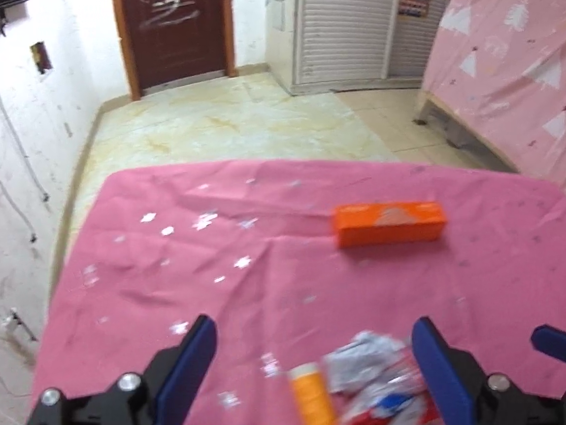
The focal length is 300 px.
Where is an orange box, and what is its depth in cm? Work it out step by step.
Pixel: (359, 225)
Edges: (388, 202), (391, 242)
Size in pixels = √((391 - 388)² + (242 - 202)²) = 40 px
Actual size ≈ 3.1 cm
Distance = focal length × actual size / size in pixels = 300 × 3.1 / 40 = 23.2 cm
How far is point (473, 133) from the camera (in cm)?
146.1
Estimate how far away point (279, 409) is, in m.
0.159
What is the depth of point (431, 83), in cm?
159.9
